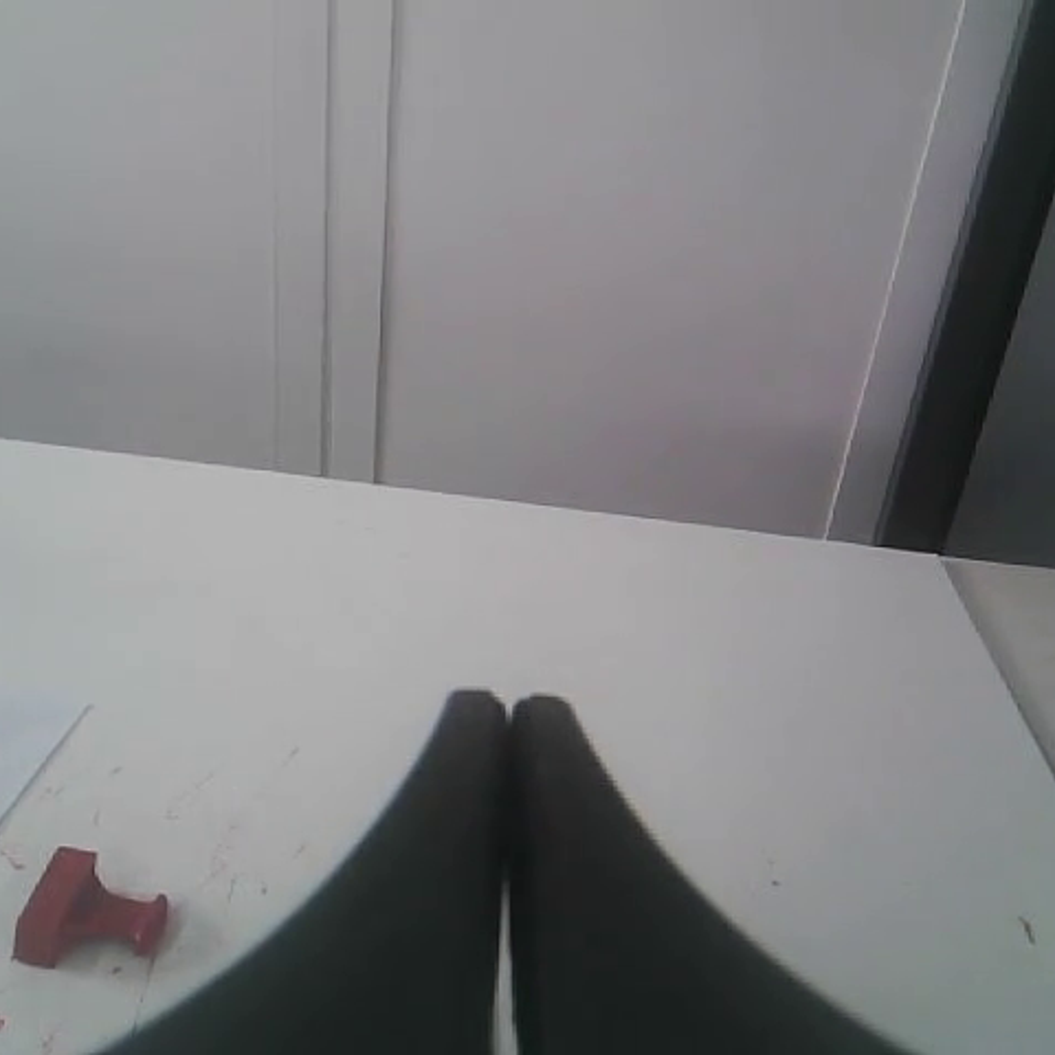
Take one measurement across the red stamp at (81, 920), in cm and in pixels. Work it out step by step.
Actual span: about 5.3 cm
Endpoints: (31, 893), (147, 955)
Span in the image = sqrt((147 - 31)^2 + (955 - 893)^2) = 132 px
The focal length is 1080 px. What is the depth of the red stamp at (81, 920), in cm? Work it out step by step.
Depth = focal length * actual span / span in the image = 1080 * 5.3 / 132 = 43.4 cm
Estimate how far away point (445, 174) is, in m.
1.082
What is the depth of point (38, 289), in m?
1.182
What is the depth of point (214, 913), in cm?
47.0
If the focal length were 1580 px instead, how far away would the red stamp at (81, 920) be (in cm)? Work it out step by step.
Depth = focal length * actual span / span in the image = 1580 * 5.3 / 132 = 63.4 cm
